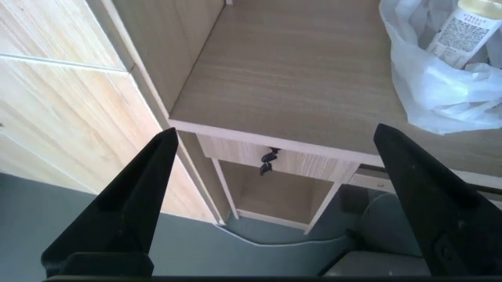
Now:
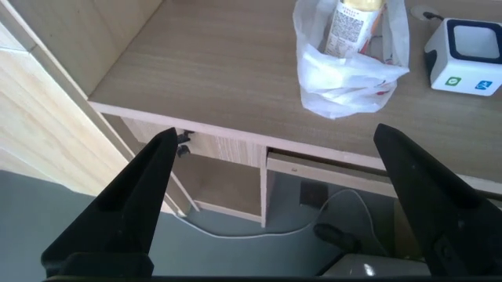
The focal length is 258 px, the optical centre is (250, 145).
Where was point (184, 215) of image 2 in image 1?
[224, 223]
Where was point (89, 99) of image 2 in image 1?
[169, 117]
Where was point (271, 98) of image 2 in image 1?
[369, 112]
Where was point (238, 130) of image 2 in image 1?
[343, 150]
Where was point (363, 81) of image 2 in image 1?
[489, 95]
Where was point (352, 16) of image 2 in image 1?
[476, 24]
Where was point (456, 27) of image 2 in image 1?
out of view
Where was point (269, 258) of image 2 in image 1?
[315, 267]
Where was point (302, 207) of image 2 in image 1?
[345, 216]
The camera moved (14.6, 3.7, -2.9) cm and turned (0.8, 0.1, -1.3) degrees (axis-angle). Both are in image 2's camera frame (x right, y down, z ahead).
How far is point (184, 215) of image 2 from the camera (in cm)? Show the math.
Match in image 1: (224, 223)
Lens distortion: small
With the camera's turn undone = (224, 223) rotated by (-0.8, -0.1, 1.3) degrees = (222, 226)
Shift in x = 222 - 184 = 38 px
Pixels from centre = 222 - 250 = -28 px
Depth = (focal length * move right - pixels from centre * move ahead) / shift = (258 * 14.6 - (-28) * (-2.9)) / 38 = (3766.8 - 81.2) / 38 = 3685.6 / 38 = 97.0 cm
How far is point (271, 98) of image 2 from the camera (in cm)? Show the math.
Match in image 1: (369, 112)
Lens distortion: small
With the camera's turn undone = (369, 112) rotated by (-0.8, -0.1, 1.3) degrees = (369, 118)
Shift in x = 369 - 271 = 98 px
Pixels from centre = 369 - 250 = 119 px
Depth = (focal length * move right - pixels from centre * move ahead) / shift = (258 * 14.6 - 119 * (-2.9)) / 98 = (3766.8 - (-345.1)) / 98 = 4111.9 / 98 = 42.0 cm
